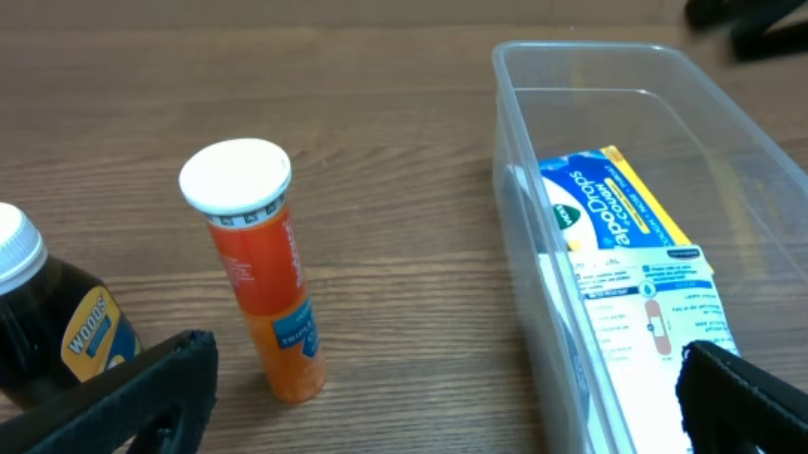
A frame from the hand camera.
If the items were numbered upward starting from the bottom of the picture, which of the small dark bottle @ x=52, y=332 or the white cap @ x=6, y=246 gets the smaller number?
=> the small dark bottle
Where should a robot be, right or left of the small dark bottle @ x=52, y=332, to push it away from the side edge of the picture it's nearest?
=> left
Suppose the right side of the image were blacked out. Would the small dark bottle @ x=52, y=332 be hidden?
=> no
